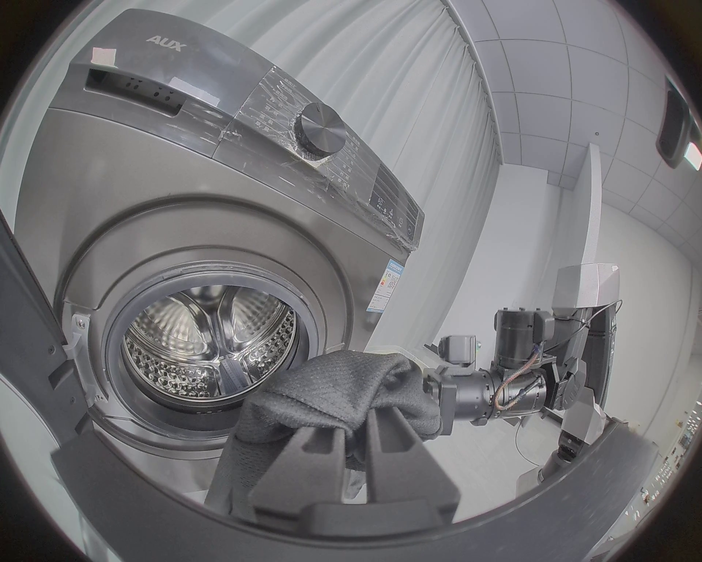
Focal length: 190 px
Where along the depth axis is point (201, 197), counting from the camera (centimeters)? Around 13.6 cm.
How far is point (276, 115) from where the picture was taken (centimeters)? I'd estimate 13.9 cm.
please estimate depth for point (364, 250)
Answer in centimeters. Looks like 29.8 cm.
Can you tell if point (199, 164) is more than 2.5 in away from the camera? yes
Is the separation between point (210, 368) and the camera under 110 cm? yes
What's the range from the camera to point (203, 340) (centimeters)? That's 44.6 cm.
